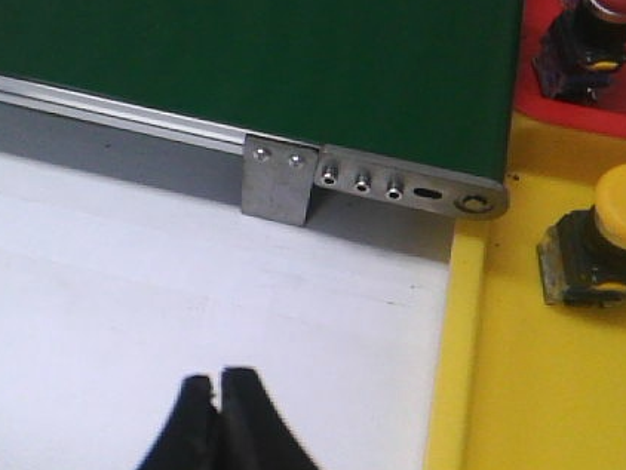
Work out how far the gripper fingertips are from the yellow-capped btn at pixel (613, 236). Give it in centimeters. Roughly is fine. -> 23 cm, roughly.
Work out how far the gripper fingertips are from the red-capped btn at pixel (605, 14). Give it in centimeters. Roughly is fine. -> 32 cm, roughly.
